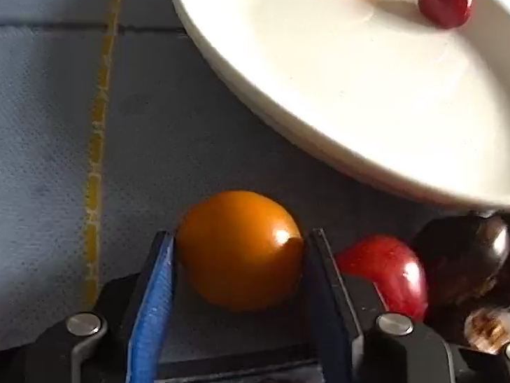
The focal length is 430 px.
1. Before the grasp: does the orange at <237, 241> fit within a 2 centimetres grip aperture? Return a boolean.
false
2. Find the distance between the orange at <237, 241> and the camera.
11.5 centimetres
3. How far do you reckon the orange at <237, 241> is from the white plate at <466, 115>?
17.1 centimetres
